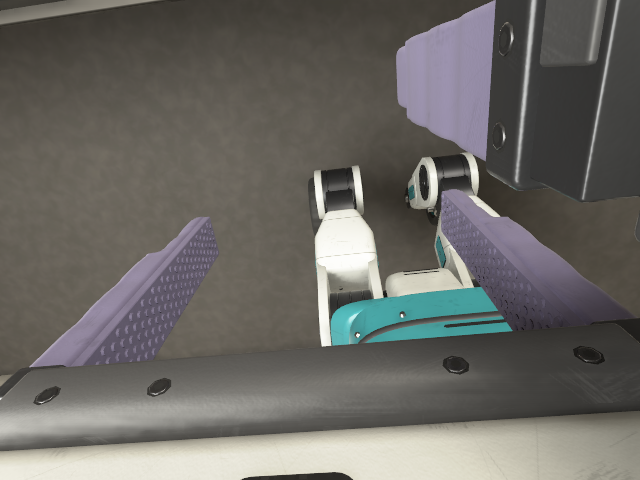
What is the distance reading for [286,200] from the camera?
1.333 meters

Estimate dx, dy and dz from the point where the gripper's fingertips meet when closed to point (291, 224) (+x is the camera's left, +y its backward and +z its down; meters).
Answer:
(0.110, -1.164, -0.049)

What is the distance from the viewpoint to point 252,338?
159.3 cm

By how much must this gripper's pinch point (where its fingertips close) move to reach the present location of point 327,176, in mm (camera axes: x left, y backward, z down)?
(-14, -640, -138)

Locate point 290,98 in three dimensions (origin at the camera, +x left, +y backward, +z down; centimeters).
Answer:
(9.6, -119.1, -46.1)

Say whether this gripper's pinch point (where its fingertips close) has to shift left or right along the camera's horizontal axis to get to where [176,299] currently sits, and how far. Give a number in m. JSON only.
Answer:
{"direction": "left", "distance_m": 0.065}

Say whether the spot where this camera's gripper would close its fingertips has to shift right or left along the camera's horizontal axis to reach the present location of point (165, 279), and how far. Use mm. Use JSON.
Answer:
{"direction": "left", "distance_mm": 66}

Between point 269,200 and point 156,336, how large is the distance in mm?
1215

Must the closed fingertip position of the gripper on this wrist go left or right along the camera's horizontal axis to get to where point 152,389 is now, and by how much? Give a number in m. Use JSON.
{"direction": "left", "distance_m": 0.037}

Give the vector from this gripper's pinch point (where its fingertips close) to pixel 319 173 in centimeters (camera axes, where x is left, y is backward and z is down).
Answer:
(0.4, -64.5, -14.6)

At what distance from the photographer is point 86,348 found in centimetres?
10.7

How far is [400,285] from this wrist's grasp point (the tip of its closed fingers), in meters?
0.435

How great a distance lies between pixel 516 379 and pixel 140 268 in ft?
0.463

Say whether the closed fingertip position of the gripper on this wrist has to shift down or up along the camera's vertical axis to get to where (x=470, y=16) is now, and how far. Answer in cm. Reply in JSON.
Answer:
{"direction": "up", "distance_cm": 3.0}

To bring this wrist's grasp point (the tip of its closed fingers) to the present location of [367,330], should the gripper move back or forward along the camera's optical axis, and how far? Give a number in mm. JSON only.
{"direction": "forward", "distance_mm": 187}

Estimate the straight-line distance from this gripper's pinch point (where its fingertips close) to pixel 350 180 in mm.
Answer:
641

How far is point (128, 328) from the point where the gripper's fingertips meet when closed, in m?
0.116

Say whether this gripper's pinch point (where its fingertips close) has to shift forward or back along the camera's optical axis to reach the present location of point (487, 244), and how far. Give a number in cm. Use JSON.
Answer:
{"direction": "back", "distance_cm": 6.7}

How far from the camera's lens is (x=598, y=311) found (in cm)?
9.3

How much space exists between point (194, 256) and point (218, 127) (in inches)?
45.41
